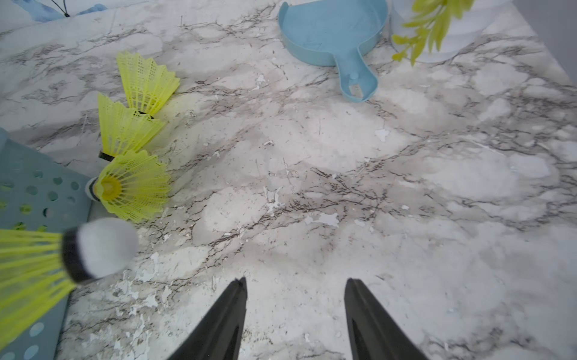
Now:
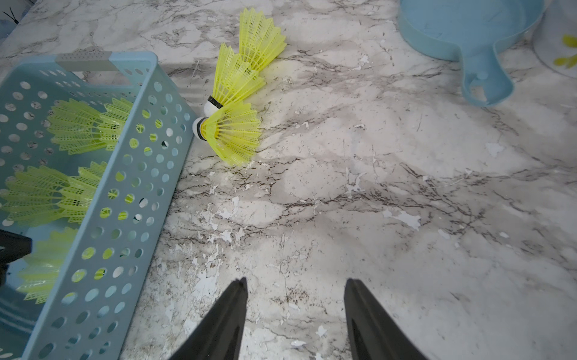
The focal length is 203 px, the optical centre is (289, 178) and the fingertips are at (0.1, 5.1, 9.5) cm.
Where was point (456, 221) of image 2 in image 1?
[367, 207]
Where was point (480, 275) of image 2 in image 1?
[395, 250]
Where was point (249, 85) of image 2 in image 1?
[144, 129]
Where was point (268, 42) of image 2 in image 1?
[156, 82]
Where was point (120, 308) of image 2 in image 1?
out of view
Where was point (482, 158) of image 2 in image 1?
[375, 145]
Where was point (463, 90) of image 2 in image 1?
[342, 91]
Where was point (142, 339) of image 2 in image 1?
out of view
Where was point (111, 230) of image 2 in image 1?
out of view
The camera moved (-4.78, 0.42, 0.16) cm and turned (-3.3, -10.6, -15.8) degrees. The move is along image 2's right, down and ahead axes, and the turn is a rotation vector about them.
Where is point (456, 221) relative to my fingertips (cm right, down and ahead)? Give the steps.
Match in image 1: (367, 207)
Lens distortion: small
With the camera's turn undone = (367, 207) rotated by (3.3, 10.6, 15.8) degrees = (402, 224)
Parallax in x = 402 - 456 = -54 px
Pixels from centre = 402 - 289 = 113 px
Depth = (focal length × move right - pixels from centre × move ahead) / parallax = (203 × (-4.78) - 113 × 0.16) / (-54) = (-970.34 - 18.08) / (-54) = -988.42 / (-54) = 18.3 cm
Right of the camera ≈ 15.1 cm
Down from the camera ≈ 3.6 cm
From the fingertips = (right, down, depth) - fingertips = (15.1, 3.6, 18.3) - (0.1, 5.1, 9.5) = (15.0, -1.5, 8.8) cm
Is that point where the fingertips would close? no
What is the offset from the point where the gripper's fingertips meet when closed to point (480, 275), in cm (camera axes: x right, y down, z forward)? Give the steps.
Match in image 1: (395, 250)
Lens distortion: small
With the camera's turn undone = (395, 250) rotated by (3.3, 10.6, 15.8) degrees = (419, 278)
Parallax in x = 419 - 480 = -61 px
Pixels from centre = 419 - 289 = 130 px
Depth = (focal length × move right - pixels from centre × move ahead) / parallax = (203 × (-4.78) - 130 × 0.16) / (-61) = (-970.34 - 20.8) / (-61) = -991.14 / (-61) = 16.2 cm
Right of the camera ≈ 15.3 cm
Down from the camera ≈ 7.3 cm
From the fingertips = (right, down, depth) - fingertips = (15.3, 7.3, 16.2) - (0.1, 5.1, 9.5) = (15.2, 2.2, 6.7) cm
Is that point where the fingertips would close? no
